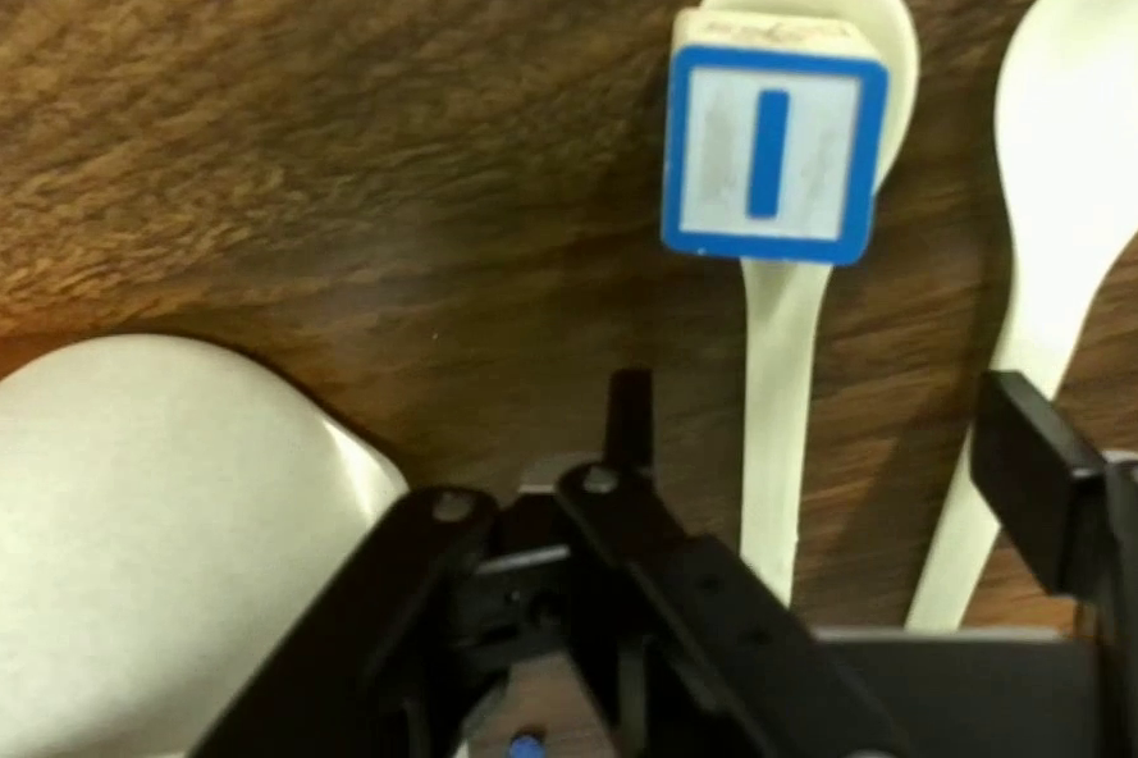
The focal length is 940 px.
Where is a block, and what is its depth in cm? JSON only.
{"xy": [776, 103], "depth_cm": 12.2}
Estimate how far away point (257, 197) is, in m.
0.172
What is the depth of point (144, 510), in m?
0.139
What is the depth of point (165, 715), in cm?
12.0
